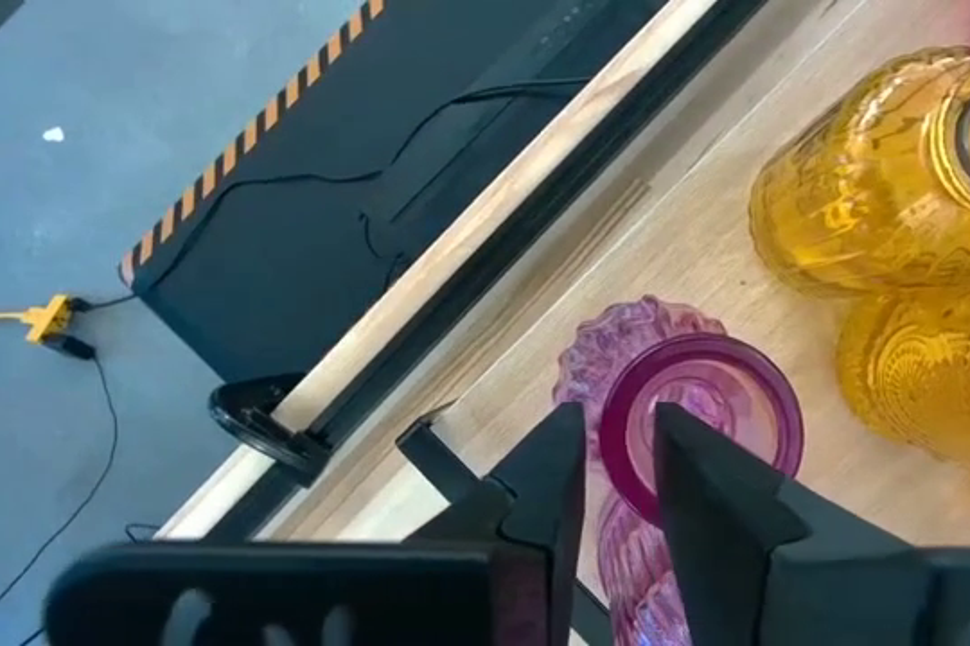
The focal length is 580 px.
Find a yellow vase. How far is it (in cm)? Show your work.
Position in the image: (915, 191)
Edges: (915, 54), (941, 284)
Size in pixels = sqrt((941 - 915)**2 + (284 - 54)**2) = 231 px
Physical size ~ 5.8 cm
Distance from the camera = focal length * physical size / size in pixels = 580 * 5.8 / 231 = 14.6 cm
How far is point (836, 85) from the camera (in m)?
0.214
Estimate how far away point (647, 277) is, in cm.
22.0
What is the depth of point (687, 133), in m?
0.363
